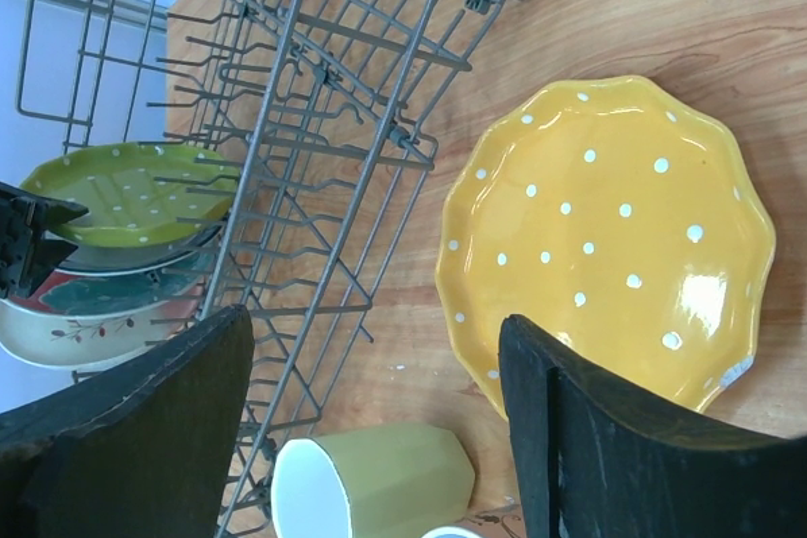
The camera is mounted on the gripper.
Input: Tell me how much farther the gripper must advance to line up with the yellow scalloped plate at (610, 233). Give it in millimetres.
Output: The yellow scalloped plate at (610, 233): 120 millimetres.
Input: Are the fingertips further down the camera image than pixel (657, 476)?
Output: No.
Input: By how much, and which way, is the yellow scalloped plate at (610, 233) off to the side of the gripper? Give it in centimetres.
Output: Approximately 11.8 centimetres right.
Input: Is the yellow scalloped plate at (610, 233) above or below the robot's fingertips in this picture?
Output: In the picture, the yellow scalloped plate at (610, 233) is above the robot's fingertips.
